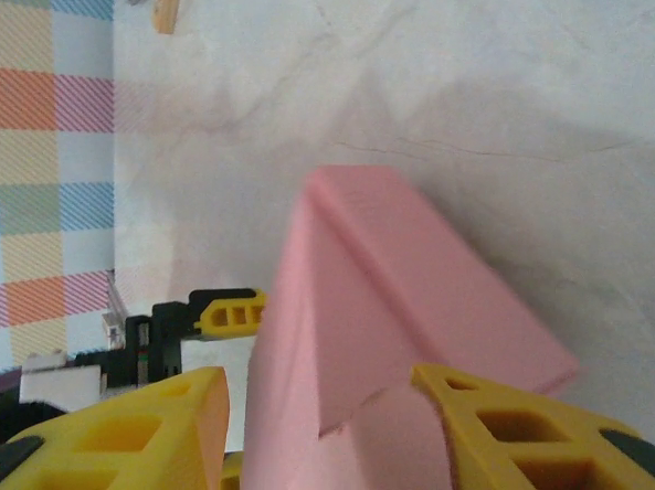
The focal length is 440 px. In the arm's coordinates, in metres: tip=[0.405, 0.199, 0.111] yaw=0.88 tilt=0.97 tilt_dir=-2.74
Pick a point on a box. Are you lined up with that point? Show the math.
Box: pixel (403, 281)
Spot straight below the gripper: (423, 352)
Error right in the picture: about -0.013 m
Error up in the picture: about 0.017 m
Picture right, in the arm's axes = (cos(yaw), sin(yaw)) = (cos(0.88), sin(0.88)) = (0.637, 0.771)
Picture up, in the arm's axes = (-sin(yaw), cos(yaw)) = (-0.771, 0.637)
Move = error right * picture right + error up * picture up = -0.013 * (0.637, 0.771) + 0.017 * (-0.771, 0.637) = (-0.021, 0.001) m
Target = tip + move = (0.405, 0.199) + (-0.021, 0.001) = (0.384, 0.200) m
Length of the move = sqrt((-0.021)^2 + 0.001^2) = 0.021 m
Lined up (within 0.02 m)? 0.021 >= 0.02, so no
